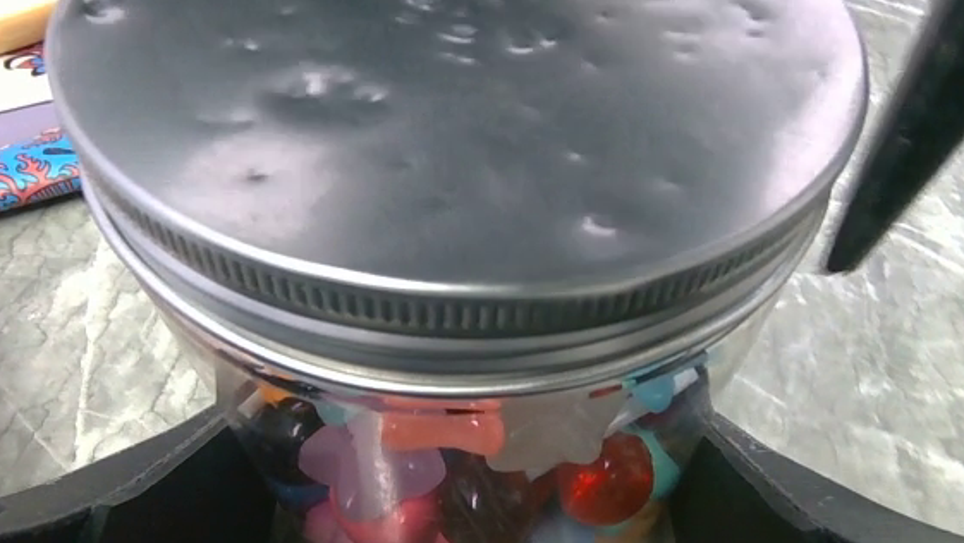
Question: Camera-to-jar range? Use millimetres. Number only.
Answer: 55

